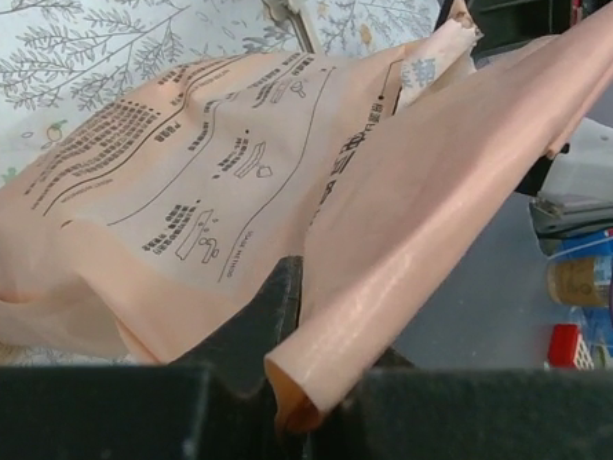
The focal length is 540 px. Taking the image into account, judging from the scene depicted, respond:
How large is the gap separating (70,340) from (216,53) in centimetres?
25.5

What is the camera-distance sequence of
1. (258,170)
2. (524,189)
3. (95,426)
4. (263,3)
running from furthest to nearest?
(524,189) > (263,3) > (258,170) > (95,426)

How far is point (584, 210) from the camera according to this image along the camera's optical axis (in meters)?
0.798

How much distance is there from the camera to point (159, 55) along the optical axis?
0.356 meters

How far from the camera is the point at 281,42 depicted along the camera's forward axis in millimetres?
450

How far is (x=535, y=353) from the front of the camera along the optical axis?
763mm

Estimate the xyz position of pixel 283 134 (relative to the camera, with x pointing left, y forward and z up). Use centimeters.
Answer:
(1.0, 22.3, 4.0)

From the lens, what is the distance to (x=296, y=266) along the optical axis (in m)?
0.139

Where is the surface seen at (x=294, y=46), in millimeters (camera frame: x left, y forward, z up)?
(11, 460, 159)

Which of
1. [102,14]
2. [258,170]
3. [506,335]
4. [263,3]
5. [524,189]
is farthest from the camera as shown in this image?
[506,335]

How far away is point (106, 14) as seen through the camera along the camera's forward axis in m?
0.331

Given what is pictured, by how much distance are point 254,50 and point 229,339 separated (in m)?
0.372

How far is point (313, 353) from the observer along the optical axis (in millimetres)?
74

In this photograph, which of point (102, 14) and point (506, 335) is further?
point (506, 335)

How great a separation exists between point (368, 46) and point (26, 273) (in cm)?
43.3

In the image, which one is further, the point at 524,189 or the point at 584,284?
the point at 584,284

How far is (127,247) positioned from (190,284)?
0.033m

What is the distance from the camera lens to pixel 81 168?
231mm

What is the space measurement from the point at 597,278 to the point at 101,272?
767 millimetres

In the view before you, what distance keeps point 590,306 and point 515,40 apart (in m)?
0.647

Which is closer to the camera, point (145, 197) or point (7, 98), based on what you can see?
point (145, 197)

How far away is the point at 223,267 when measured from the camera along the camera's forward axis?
0.601 ft

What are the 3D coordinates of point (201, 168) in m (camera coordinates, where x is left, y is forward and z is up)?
(0.043, 0.222, 0.025)
